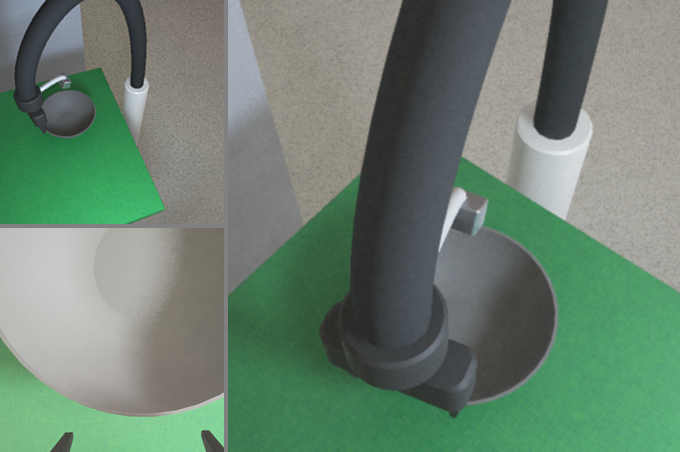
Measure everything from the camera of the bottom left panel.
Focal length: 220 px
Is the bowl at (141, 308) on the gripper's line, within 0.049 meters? No
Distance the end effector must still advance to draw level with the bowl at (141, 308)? 0.064 meters
